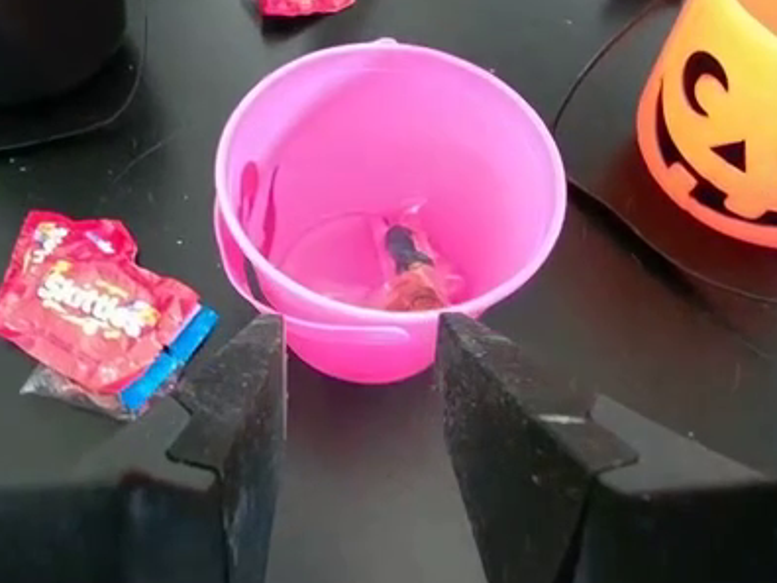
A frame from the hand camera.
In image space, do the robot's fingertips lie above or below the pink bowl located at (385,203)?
The robot's fingertips appear below the pink bowl located at (385,203) in the image.
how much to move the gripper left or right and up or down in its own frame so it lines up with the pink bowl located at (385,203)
The sideways and vertical offset from the gripper's axis to the pink bowl located at (385,203) is 1.5 inches to the right and 2.2 inches down.
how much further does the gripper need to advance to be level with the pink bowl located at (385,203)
Counting only the direction the gripper points, the pink bowl is ahead of the jaw tips by 10.2 inches.
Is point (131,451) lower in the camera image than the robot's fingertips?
Yes.
